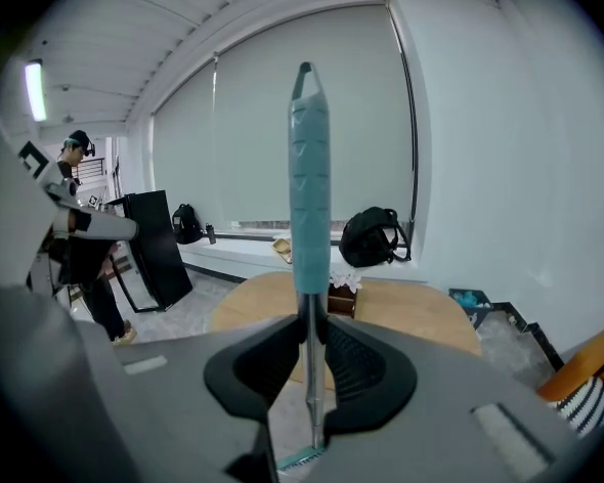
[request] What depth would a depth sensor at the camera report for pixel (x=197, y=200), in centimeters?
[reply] 170.4 cm
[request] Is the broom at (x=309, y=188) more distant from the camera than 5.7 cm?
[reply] Yes
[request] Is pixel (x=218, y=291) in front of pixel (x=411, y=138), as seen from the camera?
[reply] No
